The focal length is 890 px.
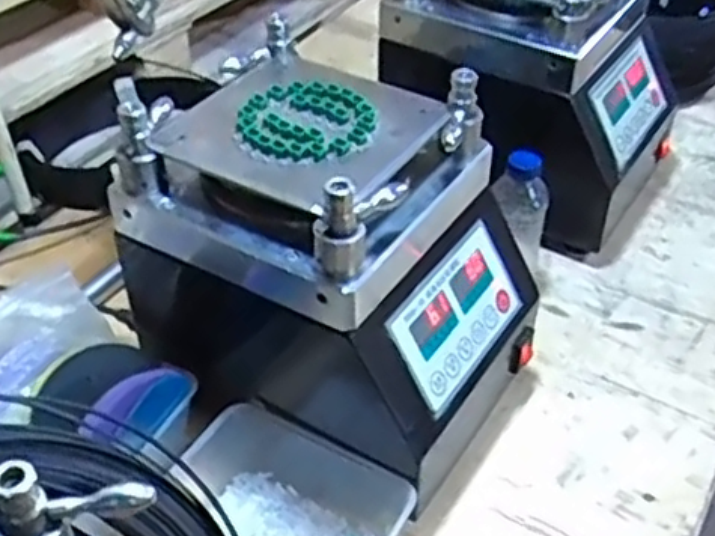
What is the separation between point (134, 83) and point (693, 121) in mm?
780

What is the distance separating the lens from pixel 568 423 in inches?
31.75

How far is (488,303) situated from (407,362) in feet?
0.38

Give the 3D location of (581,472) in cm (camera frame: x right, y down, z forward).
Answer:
(19.5, 17.8, 76.6)

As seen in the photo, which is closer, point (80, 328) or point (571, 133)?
point (80, 328)

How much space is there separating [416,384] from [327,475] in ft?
0.40

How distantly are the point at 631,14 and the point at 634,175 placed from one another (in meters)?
0.19

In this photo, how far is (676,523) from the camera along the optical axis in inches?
28.69

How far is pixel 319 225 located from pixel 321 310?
0.216 feet

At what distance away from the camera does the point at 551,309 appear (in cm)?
93.5

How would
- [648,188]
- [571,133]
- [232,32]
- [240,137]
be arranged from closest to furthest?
[240,137] → [571,133] → [648,188] → [232,32]

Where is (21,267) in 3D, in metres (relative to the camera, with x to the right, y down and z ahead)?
(-0.364, -0.001, 0.972)

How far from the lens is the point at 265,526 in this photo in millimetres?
707

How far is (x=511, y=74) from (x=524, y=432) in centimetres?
37.0

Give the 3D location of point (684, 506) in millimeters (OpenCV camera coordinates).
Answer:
(277, 202, 742)

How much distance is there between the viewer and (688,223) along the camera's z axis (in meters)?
1.07

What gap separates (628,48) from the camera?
3.189 feet

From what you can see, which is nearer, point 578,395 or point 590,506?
point 590,506

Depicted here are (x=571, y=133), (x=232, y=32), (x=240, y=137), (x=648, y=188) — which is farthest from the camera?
(x=232, y=32)

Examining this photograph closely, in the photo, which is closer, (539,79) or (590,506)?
(590,506)

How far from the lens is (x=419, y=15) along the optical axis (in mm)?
925

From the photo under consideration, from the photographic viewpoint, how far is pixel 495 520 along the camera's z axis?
0.73 metres

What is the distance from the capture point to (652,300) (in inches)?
36.99
